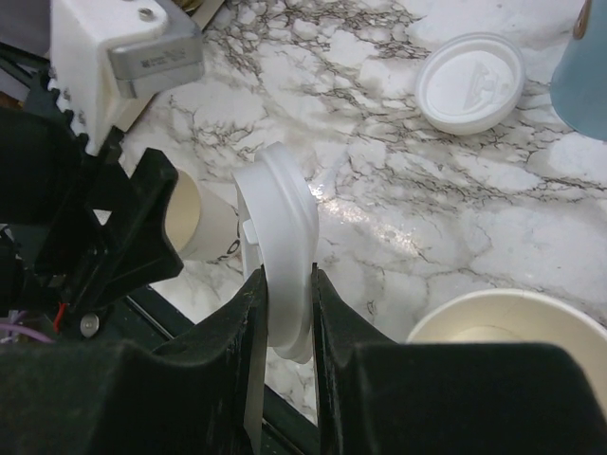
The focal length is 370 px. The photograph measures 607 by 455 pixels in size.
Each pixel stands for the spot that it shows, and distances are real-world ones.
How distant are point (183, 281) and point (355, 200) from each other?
0.221m

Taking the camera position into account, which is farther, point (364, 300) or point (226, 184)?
point (226, 184)

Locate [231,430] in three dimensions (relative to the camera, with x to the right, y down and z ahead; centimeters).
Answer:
(-1.4, 3.9, 7.2)

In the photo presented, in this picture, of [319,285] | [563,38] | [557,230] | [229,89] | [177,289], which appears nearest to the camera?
[319,285]

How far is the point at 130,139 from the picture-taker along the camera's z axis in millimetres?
516

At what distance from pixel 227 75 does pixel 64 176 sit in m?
0.354

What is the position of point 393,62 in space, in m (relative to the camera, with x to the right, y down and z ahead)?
(0.095, -0.183, 0.404)

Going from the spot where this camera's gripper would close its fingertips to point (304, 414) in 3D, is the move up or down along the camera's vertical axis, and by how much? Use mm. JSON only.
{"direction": "down", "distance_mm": 159}

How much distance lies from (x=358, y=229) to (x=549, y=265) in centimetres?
17.0

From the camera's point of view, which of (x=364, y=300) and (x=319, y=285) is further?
(x=364, y=300)

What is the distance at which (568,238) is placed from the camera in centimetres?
31.3

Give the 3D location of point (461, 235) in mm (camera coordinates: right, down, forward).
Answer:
(143, 6, 343)

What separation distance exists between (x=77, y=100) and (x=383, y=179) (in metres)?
0.280

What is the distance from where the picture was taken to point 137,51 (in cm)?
14.9

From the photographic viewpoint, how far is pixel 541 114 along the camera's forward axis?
341 millimetres

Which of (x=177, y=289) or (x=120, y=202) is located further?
(x=177, y=289)

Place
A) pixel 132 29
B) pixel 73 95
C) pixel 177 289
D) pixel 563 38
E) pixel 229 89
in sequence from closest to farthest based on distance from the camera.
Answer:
pixel 132 29, pixel 73 95, pixel 563 38, pixel 177 289, pixel 229 89

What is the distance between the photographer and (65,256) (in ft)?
0.645

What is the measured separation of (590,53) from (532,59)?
0.100 meters

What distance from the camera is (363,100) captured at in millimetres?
406

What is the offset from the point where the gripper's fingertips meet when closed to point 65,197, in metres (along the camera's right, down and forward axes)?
(-0.107, -0.035, 0.024)

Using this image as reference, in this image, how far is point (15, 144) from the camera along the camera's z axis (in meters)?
0.162

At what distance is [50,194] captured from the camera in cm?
17.5

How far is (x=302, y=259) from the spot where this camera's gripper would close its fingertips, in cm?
1.9

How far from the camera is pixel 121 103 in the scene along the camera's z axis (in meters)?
0.163

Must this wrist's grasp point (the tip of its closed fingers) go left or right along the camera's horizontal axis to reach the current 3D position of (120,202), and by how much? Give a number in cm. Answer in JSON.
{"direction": "left", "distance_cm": 8.8}

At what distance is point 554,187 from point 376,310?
0.193m
